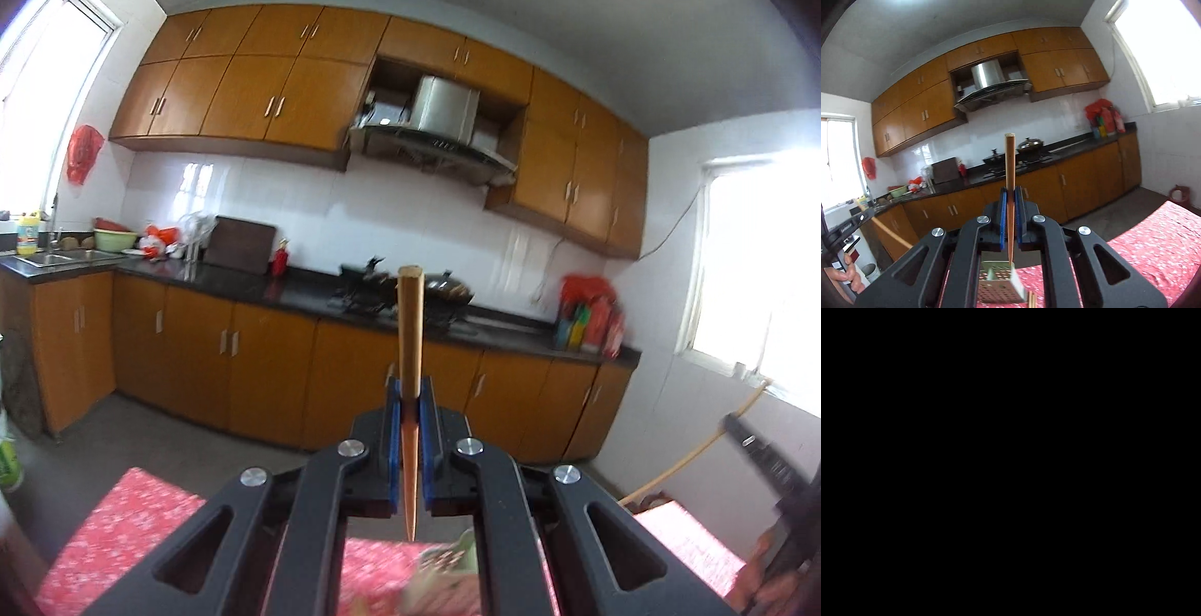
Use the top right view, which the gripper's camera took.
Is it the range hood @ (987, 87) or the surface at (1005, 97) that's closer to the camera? That would be the range hood @ (987, 87).
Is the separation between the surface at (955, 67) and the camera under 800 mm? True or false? False.
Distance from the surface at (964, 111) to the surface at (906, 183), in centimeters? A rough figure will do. Looks like 165 cm.
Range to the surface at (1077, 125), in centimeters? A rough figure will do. 190 cm from the camera.
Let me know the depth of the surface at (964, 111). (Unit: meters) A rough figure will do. 1.79 m.
